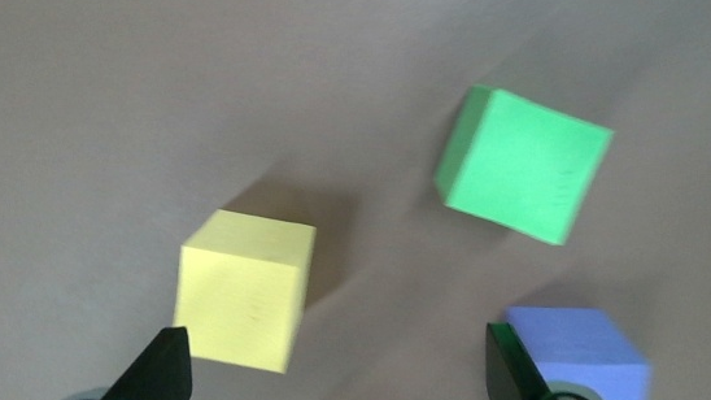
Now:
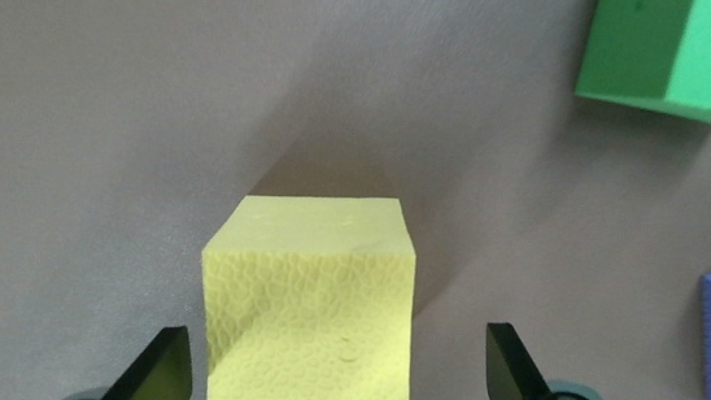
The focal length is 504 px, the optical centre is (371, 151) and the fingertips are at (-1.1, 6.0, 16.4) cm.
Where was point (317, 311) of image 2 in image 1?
[241, 289]
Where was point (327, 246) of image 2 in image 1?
[253, 253]
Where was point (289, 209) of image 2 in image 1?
[242, 224]
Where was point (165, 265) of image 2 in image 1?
[161, 244]
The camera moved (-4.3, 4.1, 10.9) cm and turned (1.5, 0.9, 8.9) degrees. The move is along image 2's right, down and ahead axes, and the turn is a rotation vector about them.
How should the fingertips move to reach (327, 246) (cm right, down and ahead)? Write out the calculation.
In image 1: (253, 253)
Lens distortion: small
Without the rotation = (253, 253) rotated by (-1.5, -0.9, -8.9) degrees = (262, 285)
Shift in x = 262 - 327 = -65 px
Pixels from centre = 262 - 371 = -109 px
Depth = (focal length * move right - pixels from centre * move ahead) / shift = (504 * (-4.3) - (-109) * 10.9) / (-65) = (-2167.2 - (-1188.1)) / (-65) = -979.1 / (-65) = 15.1 cm
Right of the camera = (x - centre x) * depth / focal length = (327 - 371) * 15.1 / 504 = -1.3 cm
Down from the camera = (y - centre y) * depth / focal length = (246 - 151) * 15.1 / 504 = 2.8 cm
Offset = (right, down, depth) - fingertips = (-1.3, 2.8, 15.1) - (-1.1, 6.0, 16.4) = (-0.2, -3.2, -1.3) cm
Between the fingers? no
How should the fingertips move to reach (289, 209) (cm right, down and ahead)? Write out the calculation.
In image 1: (242, 224)
Lens distortion: small
Without the rotation = (242, 224) rotated by (-1.5, -0.9, -8.9) degrees = (247, 258)
Shift in y = 258 - 209 = 49 px
Pixels from centre = 258 - 151 = 107 px
Depth = (focal length * move down - pixels from centre * move ahead) / shift = (504 * 4.1 - 107 * 10.9) / 49 = (2066.4 - 1166.3) / 49 = 900.1 / 49 = 18.4 cm
Right of the camera = (x - centre x) * depth / focal length = (289 - 371) * 18.4 / 504 = -3.0 cm
Down from the camera = (y - centre y) * depth / focal length = (209 - 151) * 18.4 / 504 = 2.1 cm
Offset = (right, down, depth) - fingertips = (-3.0, 2.1, 18.4) - (-1.1, 6.0, 16.4) = (-1.9, -3.9, 2.0) cm
Between the fingers? no
